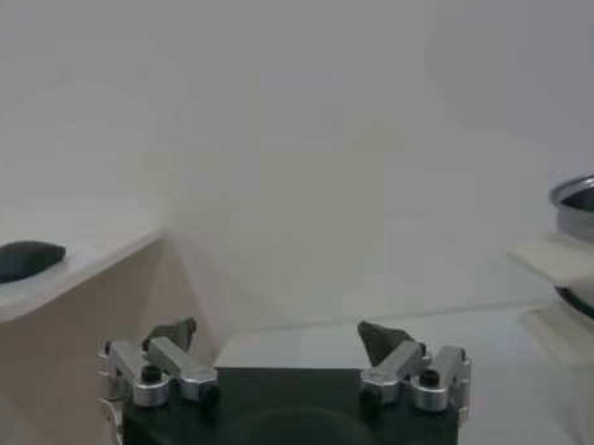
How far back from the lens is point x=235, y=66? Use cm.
Roughly 62.4 cm.
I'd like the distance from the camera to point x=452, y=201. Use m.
Roughly 0.641 m.
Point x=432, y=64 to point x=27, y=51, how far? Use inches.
Roughly 24.6 in.
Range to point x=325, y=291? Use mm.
Roughly 690 mm.
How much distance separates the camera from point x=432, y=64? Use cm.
Roughly 60.2 cm.
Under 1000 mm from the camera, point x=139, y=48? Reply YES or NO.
YES.
